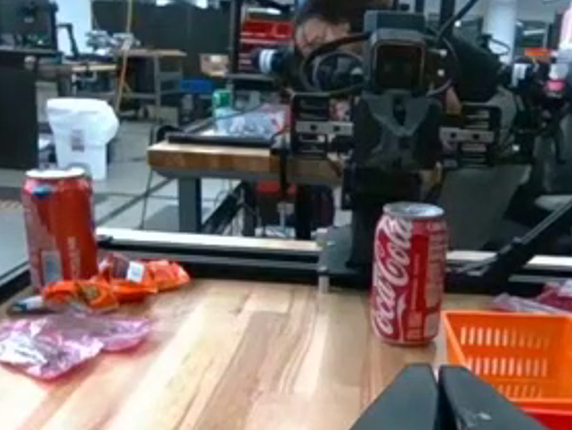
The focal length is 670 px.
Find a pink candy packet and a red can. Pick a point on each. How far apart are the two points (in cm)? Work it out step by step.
Pink candy packet: pixel (44, 346), depth ≈ 56.2 cm
Red can: pixel (410, 243), depth ≈ 58.4 cm
Gap in the image plane ≈ 32.3 cm
Depth gap = 58.4 − 56.2 = 2.2 cm
Distance = √(gap in the image plane² + depth gap²) = √(32.3² + 2.2²) = 32.4 cm
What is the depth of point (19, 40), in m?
4.899
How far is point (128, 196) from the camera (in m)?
4.796
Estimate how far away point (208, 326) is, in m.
0.636
